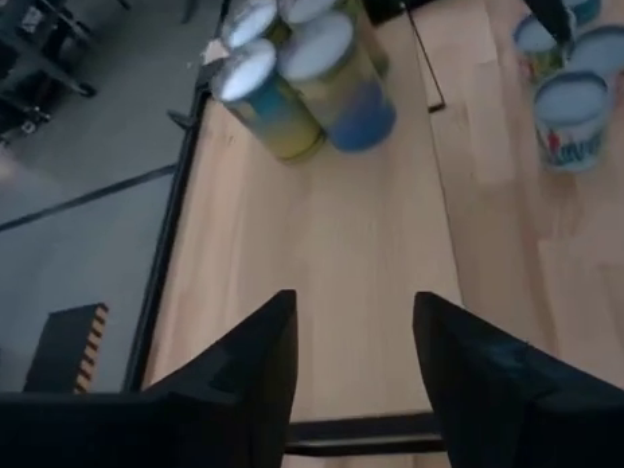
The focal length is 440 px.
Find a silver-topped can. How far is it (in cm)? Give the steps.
Location: (572, 109)
Edge pixels: (572, 71), (572, 171)
Size in pixels = 171 - 71 = 100 px
True size ~ 9.6 cm
Depth = focal length * true size / size in pixels = 440 * 9.6 / 100 = 42.2 cm
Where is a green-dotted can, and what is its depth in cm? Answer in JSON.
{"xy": [295, 14], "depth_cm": 36.7}
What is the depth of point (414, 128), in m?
0.382
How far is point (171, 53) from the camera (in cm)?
316.8
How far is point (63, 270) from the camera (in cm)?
252.1
